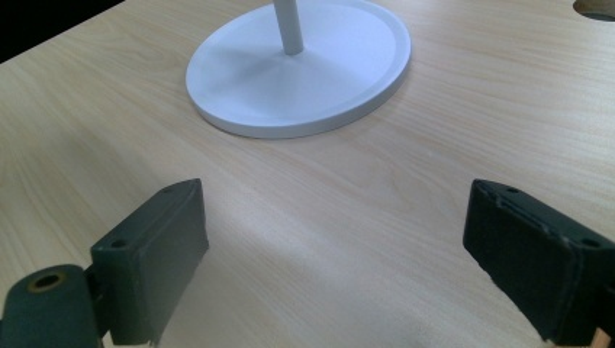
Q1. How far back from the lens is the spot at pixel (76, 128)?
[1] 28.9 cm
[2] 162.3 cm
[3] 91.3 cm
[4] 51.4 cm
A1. 1

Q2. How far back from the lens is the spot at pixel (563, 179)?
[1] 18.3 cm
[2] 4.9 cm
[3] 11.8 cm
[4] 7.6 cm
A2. 1

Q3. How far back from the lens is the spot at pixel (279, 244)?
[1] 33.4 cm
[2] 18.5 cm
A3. 2

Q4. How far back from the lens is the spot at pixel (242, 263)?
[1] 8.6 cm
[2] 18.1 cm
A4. 2

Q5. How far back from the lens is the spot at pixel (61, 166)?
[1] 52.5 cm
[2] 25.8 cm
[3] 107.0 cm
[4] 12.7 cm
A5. 2

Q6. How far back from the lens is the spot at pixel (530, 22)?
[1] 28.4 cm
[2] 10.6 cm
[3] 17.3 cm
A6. 1

